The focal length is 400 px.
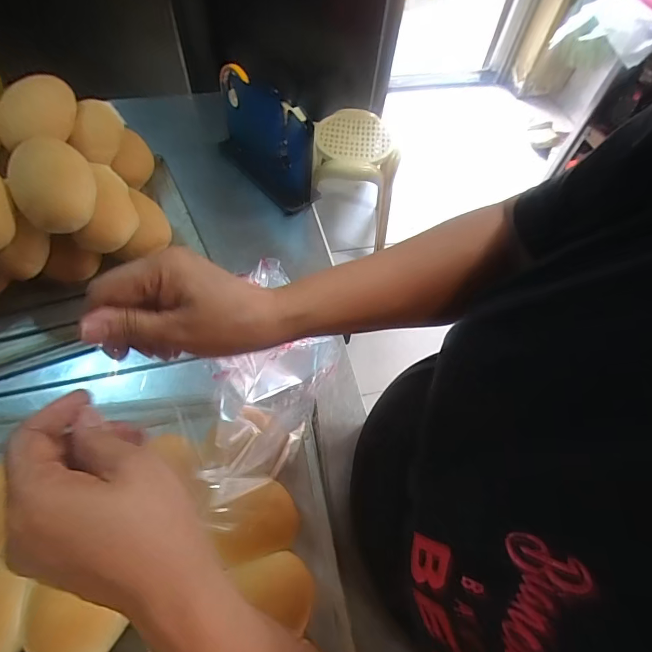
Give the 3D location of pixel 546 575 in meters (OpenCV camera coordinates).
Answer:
(0.084, 0.095, 0.153)

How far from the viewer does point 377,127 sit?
1.276 meters

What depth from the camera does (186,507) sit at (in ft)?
0.666

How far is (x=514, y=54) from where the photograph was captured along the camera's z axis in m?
1.948

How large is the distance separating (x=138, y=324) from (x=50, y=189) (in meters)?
0.316

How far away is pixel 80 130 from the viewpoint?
21.62 inches

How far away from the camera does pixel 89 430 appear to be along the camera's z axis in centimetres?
22.2

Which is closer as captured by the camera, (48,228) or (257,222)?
(48,228)

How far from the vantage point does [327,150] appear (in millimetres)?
1207

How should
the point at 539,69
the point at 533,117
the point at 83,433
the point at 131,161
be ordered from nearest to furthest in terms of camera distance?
1. the point at 83,433
2. the point at 131,161
3. the point at 539,69
4. the point at 533,117

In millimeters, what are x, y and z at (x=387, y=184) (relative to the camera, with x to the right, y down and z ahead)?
(199, -459, 1306)

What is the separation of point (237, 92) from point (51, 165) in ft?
1.020

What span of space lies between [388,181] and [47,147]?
3.358 feet

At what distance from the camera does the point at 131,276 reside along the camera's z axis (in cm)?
22.2

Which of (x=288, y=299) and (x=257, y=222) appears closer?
(x=288, y=299)

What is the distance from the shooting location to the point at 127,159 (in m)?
0.616

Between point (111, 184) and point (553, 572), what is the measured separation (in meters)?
0.589

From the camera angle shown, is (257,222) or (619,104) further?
(619,104)

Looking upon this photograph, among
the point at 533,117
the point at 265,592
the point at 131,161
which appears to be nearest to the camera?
the point at 265,592

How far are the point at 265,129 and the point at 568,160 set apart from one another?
54.08 inches

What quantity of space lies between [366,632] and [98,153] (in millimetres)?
676

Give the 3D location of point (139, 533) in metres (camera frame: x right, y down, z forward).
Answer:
(-0.084, 0.094, 0.182)

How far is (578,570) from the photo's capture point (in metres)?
0.148
